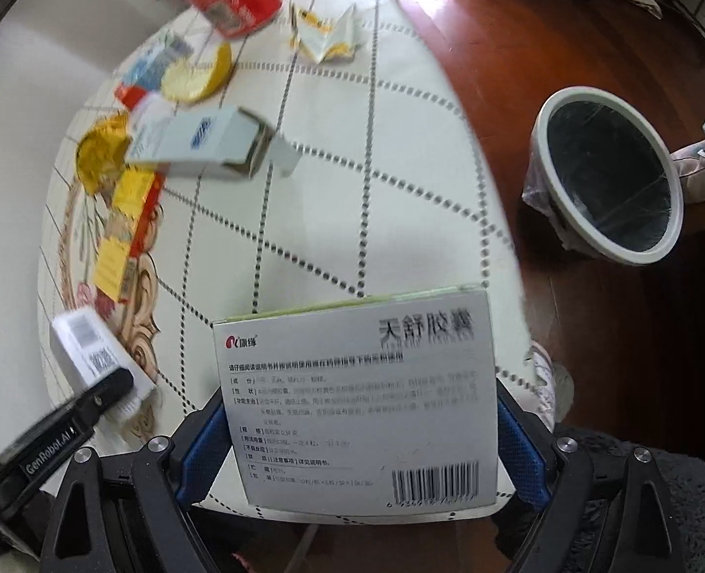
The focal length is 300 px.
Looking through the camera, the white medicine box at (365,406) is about 3.1 inches away.
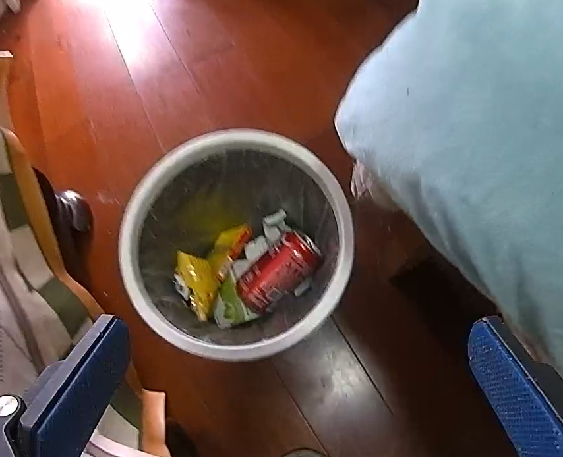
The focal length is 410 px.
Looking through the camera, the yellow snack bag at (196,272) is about 19.2 inches away.
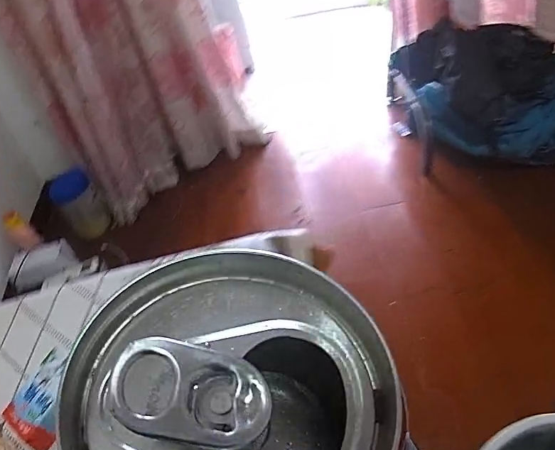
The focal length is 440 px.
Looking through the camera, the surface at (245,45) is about 70.9 inches away.
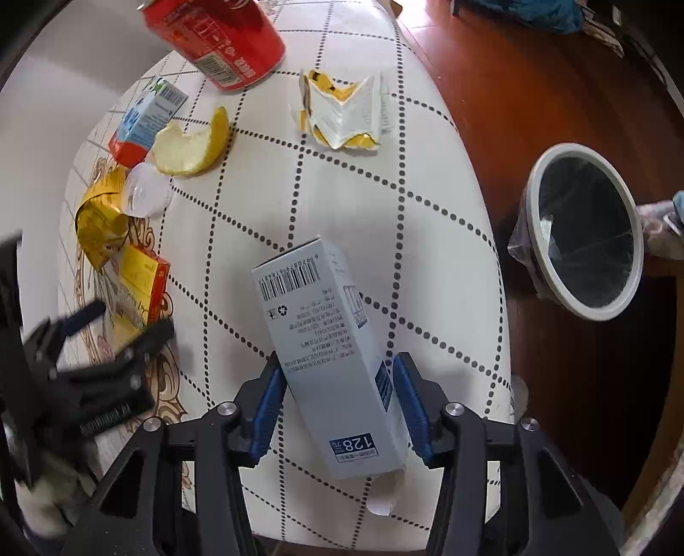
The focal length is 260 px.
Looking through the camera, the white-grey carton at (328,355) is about 3.9 inches away.
